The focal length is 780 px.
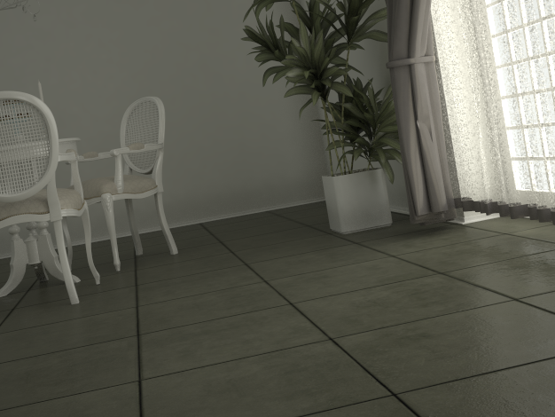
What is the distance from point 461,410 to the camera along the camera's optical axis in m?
1.70

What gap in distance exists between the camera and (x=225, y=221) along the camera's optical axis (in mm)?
6867

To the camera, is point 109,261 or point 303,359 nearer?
point 303,359

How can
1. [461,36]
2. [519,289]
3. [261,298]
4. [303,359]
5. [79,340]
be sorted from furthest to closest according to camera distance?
[461,36] → [261,298] → [79,340] → [519,289] → [303,359]

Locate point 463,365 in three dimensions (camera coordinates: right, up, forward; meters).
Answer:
(0.46, -0.39, 1.98)

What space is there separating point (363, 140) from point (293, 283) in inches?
59.0

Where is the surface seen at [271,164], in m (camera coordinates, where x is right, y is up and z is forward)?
(-0.05, 0.41, 7.23)

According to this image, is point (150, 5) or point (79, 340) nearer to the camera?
point (79, 340)

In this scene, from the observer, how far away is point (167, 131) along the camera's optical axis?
23.1 feet

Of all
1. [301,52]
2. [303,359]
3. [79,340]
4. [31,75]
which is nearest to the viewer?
[303,359]

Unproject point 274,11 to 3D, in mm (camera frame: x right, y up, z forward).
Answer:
(-29, 1831, 7148)

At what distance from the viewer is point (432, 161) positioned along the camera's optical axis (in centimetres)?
413

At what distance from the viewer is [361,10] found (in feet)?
14.6

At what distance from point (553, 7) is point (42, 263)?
3233 millimetres

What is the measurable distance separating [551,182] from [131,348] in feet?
5.87

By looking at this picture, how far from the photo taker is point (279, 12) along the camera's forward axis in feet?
23.5

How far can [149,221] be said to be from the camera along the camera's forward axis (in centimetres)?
705

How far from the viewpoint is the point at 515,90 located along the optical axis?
11.2ft

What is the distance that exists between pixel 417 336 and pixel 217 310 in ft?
3.44

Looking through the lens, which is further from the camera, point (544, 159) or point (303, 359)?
point (544, 159)

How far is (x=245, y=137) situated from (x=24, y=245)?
9.70 feet

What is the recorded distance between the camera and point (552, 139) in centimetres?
318

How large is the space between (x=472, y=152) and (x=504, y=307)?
62.8 inches
